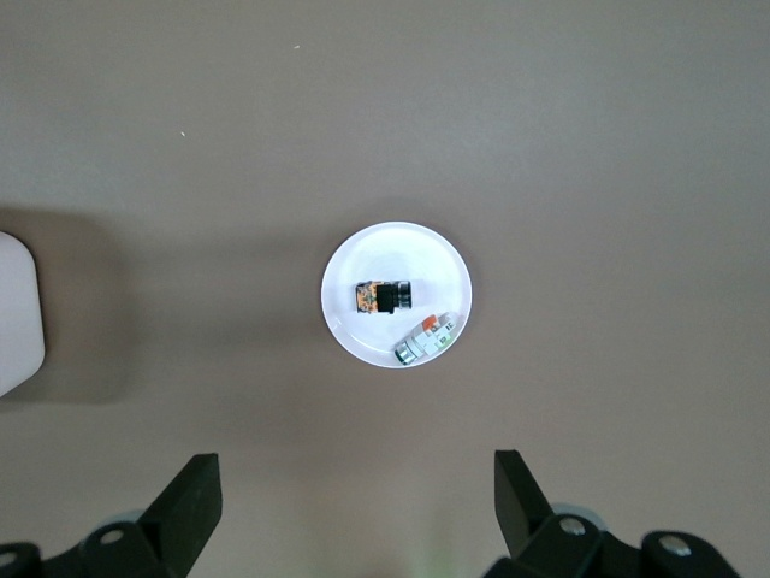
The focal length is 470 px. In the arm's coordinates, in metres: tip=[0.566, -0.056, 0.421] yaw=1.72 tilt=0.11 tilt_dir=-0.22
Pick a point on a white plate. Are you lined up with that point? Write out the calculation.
White plate: at (389, 252)
Where the gripper would land: (388, 265)
Offset right in the picture ≈ 0.002 m
Offset up in the picture ≈ 0.017 m
Picture right, in the arm's axes = (cos(yaw), sin(yaw)) = (cos(1.72), sin(1.72)) = (-0.149, 0.989)
Picture up, in the arm's axes = (-sin(yaw), cos(yaw)) = (-0.989, -0.149)
Move = offset right × picture right + offset up × picture up = 0.002 × (-0.149, 0.989) + 0.017 × (-0.989, -0.149) = (-0.017, -0.001) m
New position = tip + move = (0.566, -0.056) + (-0.017, -0.001) = (0.549, -0.057) m
Length of the move = √((-0.017)² + (-0.001)²) = 0.017 m
Lined up (within 0.02 m)? 0.017 < 0.02, so yes
